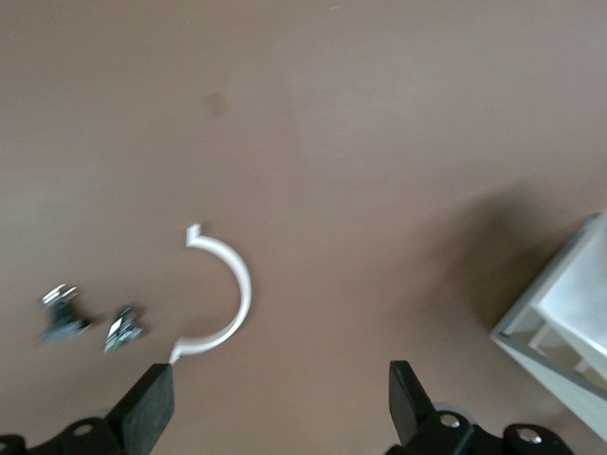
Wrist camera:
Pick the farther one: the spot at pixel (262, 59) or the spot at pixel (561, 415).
the spot at pixel (561, 415)
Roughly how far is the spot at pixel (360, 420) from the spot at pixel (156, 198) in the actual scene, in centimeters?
46.7 cm
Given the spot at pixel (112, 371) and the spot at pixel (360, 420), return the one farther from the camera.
the spot at pixel (360, 420)
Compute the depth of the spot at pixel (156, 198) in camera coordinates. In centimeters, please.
49.2 cm
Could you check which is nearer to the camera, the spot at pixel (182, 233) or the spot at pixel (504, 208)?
the spot at pixel (182, 233)
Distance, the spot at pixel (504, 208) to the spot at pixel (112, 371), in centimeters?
64.0 cm
